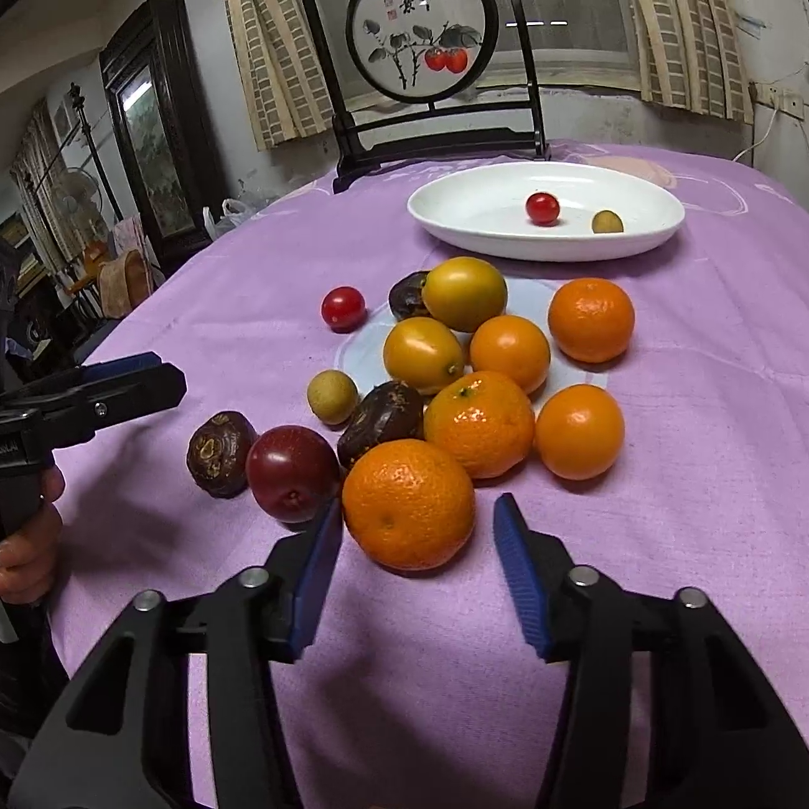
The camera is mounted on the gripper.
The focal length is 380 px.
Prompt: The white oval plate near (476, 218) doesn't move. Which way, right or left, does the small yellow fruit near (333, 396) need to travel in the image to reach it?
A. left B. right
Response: B

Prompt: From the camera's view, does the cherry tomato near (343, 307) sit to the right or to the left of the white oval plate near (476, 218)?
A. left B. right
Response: A

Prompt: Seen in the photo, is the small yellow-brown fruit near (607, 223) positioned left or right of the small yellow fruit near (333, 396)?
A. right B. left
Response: A

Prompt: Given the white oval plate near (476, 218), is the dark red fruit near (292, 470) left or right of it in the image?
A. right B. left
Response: B

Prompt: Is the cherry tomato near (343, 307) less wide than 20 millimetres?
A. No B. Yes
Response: A

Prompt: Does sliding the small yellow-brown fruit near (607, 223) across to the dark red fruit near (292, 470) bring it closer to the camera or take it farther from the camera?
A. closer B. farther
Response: A

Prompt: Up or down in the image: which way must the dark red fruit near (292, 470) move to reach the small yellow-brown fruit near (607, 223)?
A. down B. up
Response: B

